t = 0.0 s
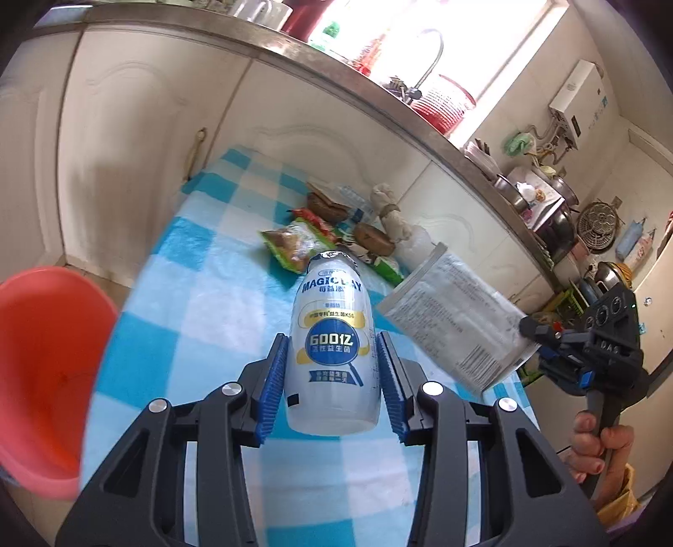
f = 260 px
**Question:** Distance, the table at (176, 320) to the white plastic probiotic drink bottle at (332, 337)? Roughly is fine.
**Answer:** Taking depth into account, the table at (176, 320) and the white plastic probiotic drink bottle at (332, 337) are 11 centimetres apart.

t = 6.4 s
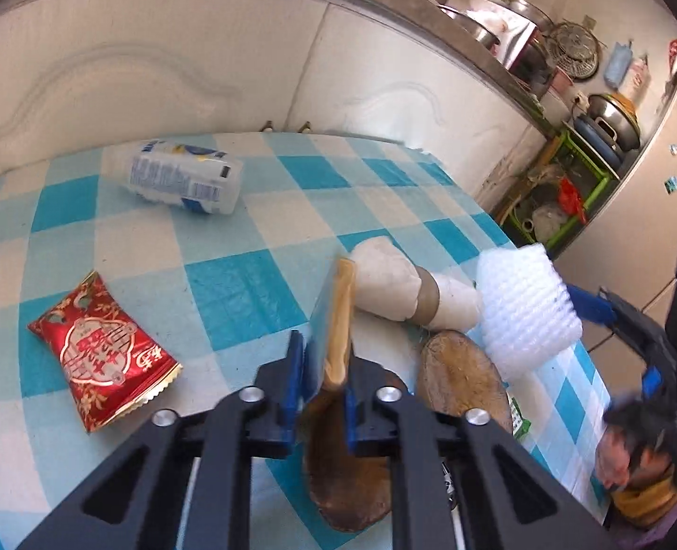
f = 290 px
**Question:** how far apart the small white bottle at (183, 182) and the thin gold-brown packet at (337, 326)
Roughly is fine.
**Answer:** Measured point to point, the small white bottle at (183, 182) and the thin gold-brown packet at (337, 326) are 13 centimetres apart.

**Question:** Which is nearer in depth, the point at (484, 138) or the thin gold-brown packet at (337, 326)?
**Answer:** Of the point at (484, 138) and the thin gold-brown packet at (337, 326), the lower depth value goes to the thin gold-brown packet at (337, 326).

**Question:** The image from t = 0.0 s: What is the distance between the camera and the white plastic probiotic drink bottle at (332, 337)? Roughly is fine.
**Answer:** Along the camera's viewing axis, the white plastic probiotic drink bottle at (332, 337) is 10 centimetres out.

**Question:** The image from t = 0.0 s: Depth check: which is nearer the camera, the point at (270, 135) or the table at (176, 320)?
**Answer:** Between the point at (270, 135) and the table at (176, 320), the one that comes first in depth is the table at (176, 320).

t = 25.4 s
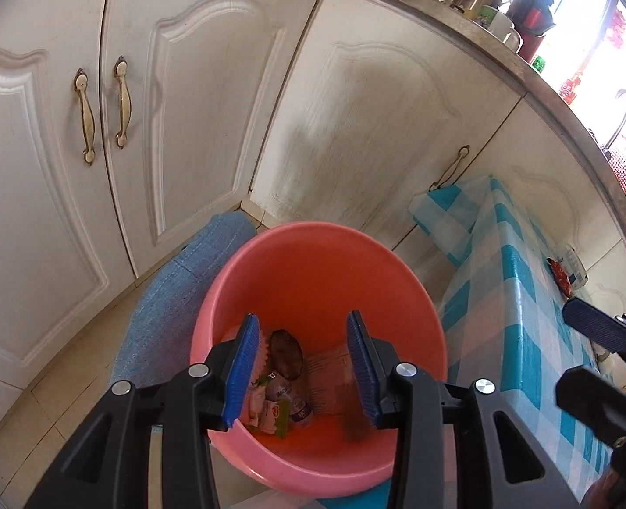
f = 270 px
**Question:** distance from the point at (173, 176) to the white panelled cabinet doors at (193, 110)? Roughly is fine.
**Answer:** The 3D distance between the point at (173, 176) and the white panelled cabinet doors at (193, 110) comes to 13 centimetres.

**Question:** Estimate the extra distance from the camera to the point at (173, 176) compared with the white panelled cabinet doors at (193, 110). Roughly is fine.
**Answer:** The depth of the point at (173, 176) exceeds that of the white panelled cabinet doors at (193, 110) by 7 centimetres.

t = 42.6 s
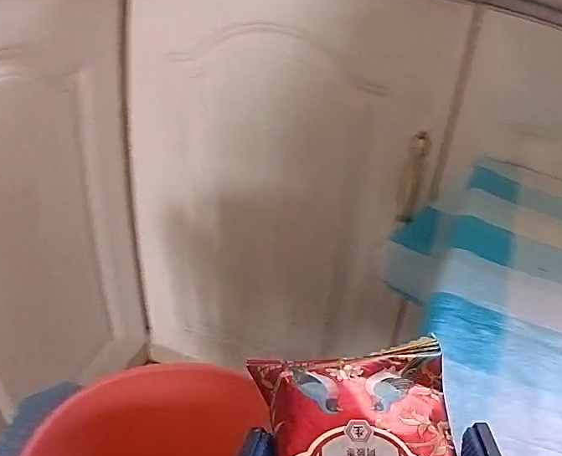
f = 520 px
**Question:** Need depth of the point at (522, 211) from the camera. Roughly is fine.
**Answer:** The point at (522, 211) is at a depth of 41 centimetres.

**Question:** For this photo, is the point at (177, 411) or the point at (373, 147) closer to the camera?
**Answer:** In the depth comparison of the point at (177, 411) and the point at (373, 147), the closer one is the point at (177, 411).

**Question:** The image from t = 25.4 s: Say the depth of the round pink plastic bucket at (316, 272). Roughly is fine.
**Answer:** Seen from the camera, the round pink plastic bucket at (316, 272) lies at a depth of 29 centimetres.

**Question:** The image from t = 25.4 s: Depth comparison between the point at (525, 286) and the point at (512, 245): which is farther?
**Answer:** Between the point at (512, 245) and the point at (525, 286), the one that lies farther from the camera is the point at (512, 245).

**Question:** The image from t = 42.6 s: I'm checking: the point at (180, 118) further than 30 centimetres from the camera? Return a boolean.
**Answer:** true

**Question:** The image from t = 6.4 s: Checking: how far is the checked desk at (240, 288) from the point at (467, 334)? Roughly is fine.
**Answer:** Straight-line distance, the checked desk at (240, 288) to the point at (467, 334): 17 centimetres.

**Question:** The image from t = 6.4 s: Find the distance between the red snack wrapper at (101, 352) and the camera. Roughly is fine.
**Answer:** From the lens, the red snack wrapper at (101, 352) is about 9 centimetres away.

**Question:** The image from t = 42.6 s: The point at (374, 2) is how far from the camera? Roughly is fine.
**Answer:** From the lens, the point at (374, 2) is about 49 centimetres away.

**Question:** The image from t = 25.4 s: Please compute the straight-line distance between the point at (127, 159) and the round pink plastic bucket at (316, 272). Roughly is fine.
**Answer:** The vector from the point at (127, 159) to the round pink plastic bucket at (316, 272) has a length of 31 centimetres.

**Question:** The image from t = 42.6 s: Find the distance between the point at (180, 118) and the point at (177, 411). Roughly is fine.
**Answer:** The estimated distance from the point at (177, 411) to the point at (180, 118) is 41 centimetres.

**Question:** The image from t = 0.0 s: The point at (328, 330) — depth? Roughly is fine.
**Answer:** The point at (328, 330) appears at a camera distance of 10 centimetres.

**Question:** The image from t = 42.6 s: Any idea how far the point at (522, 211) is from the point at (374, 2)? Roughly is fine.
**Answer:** The point at (522, 211) and the point at (374, 2) are 26 centimetres apart.

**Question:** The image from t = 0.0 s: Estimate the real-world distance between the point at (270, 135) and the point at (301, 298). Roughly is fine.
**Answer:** Between the point at (270, 135) and the point at (301, 298), the distance is 40 centimetres.

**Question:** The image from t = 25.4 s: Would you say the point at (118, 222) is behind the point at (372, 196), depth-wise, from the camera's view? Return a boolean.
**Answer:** false

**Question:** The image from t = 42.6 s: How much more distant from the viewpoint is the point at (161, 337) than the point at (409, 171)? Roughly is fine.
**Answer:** The extra depth of the point at (161, 337) over the point at (409, 171) is 33 centimetres.

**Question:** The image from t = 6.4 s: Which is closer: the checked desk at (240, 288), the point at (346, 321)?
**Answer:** For the checked desk at (240, 288) versus the point at (346, 321), closer to the camera is the point at (346, 321).

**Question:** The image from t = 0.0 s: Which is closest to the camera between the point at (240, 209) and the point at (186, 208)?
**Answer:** Between the point at (186, 208) and the point at (240, 209), the nearer to the camera turns out to be the point at (186, 208).

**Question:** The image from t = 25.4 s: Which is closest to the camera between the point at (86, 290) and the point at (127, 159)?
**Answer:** Weighing the point at (86, 290) against the point at (127, 159) for camera distance, the nearer is the point at (127, 159).

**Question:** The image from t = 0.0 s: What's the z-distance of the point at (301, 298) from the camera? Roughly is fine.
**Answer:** From where the picture was taken, the point at (301, 298) is about 12 centimetres away.

